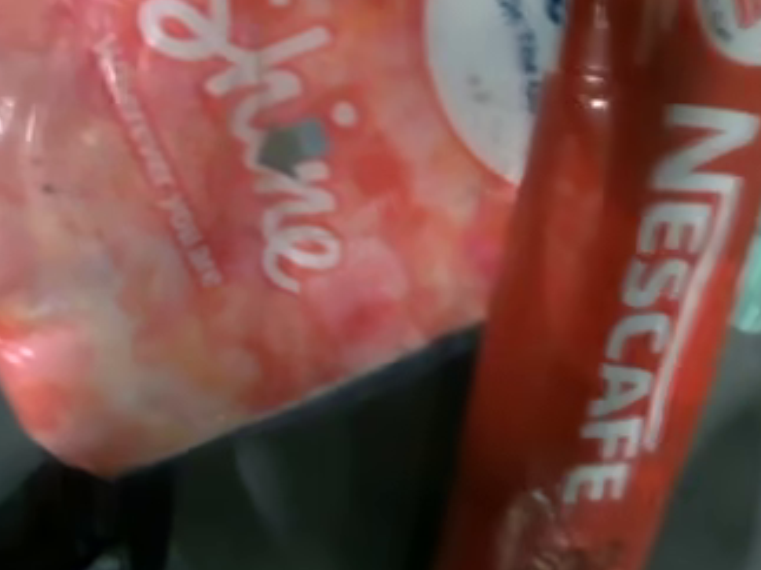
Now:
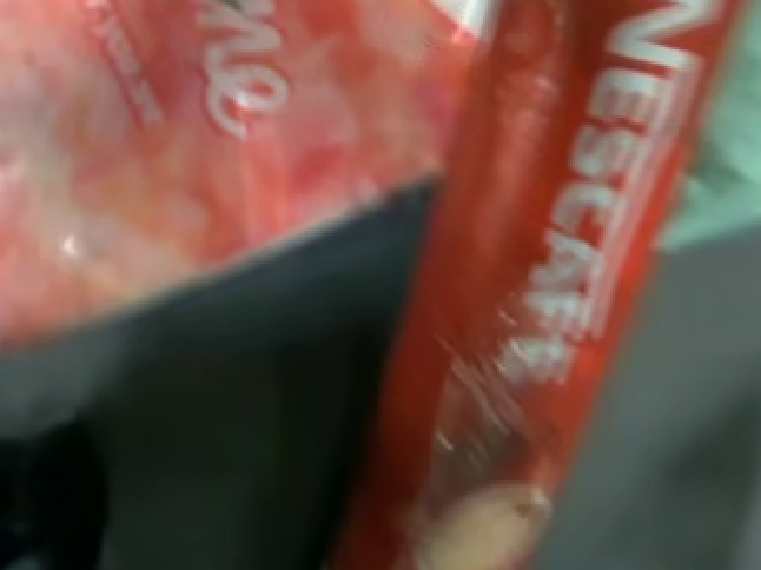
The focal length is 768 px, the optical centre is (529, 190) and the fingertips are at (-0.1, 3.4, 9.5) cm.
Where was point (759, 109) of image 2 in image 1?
out of view
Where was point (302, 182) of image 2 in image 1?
[352, 335]
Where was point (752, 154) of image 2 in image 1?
out of view
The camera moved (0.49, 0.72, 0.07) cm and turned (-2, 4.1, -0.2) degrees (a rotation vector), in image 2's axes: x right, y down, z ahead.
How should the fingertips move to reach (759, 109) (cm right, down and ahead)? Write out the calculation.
Same point in image 1: out of view, so can't triangulate
Estimated depth ≈ 9.5 cm
Right of the camera = (x - centre x) * depth / focal length = (759 - 529) * 9.5 / 768 = 2.8 cm
Down from the camera = (y - centre y) * depth / focal length = (109 - 190) * 9.5 / 768 = -1.0 cm
From the fingertips = (right, down, depth) - fingertips = (2.8, -1.0, 9.5) - (-0.1, 3.4, 9.5) = (2.9, -4.4, 0.0) cm
Between the fingers? no
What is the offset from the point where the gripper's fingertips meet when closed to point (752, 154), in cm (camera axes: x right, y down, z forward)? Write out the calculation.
Same point in image 1: out of view, so can't triangulate
Estimated depth ≈ 9.8 cm
Right of the camera = (x - centre x) * depth / focal length = (752 - 529) * 9.8 / 768 = 2.8 cm
Down from the camera = (y - centre y) * depth / focal length = (154 - 190) * 9.8 / 768 = -0.5 cm
From the fingertips = (right, down, depth) - fingertips = (2.8, -0.5, 9.8) - (-0.1, 3.4, 9.5) = (2.9, -3.9, 0.3) cm
Between the fingers? no
